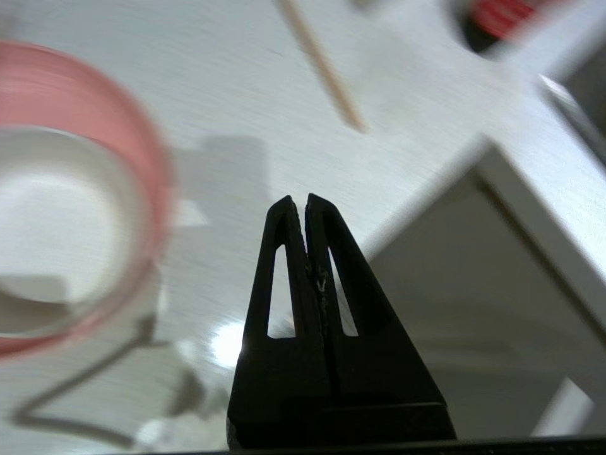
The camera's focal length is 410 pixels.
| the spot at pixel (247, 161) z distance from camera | 31.3 cm |
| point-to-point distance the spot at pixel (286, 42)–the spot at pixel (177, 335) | 25.6 cm |
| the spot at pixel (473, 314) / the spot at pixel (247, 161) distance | 23.6 cm |
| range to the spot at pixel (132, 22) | 31.1 cm |
